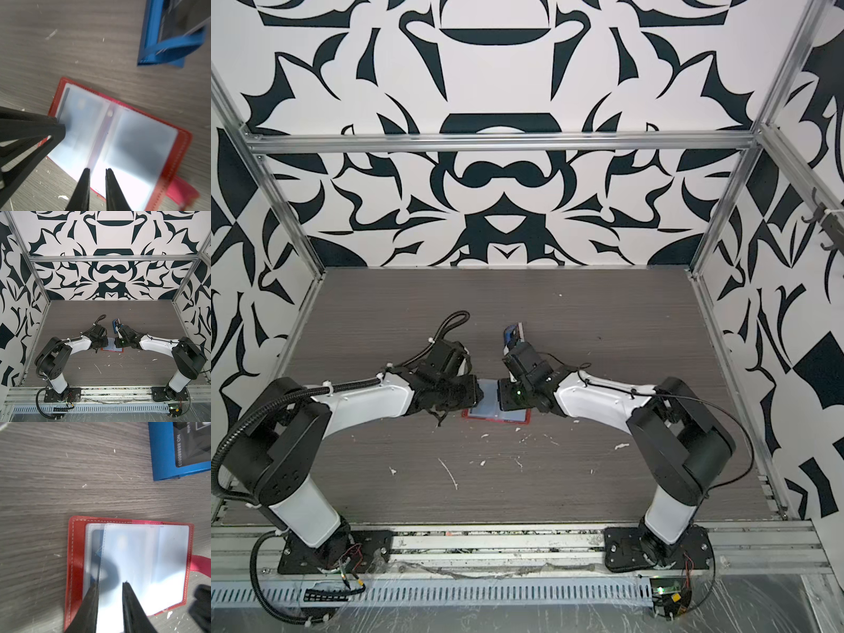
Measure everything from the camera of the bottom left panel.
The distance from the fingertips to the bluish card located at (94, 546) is 4 cm.
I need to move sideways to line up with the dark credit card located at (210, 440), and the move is 9 cm to the right.
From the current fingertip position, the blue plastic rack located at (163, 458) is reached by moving 6 cm to the right, 9 cm up and 7 cm forward.
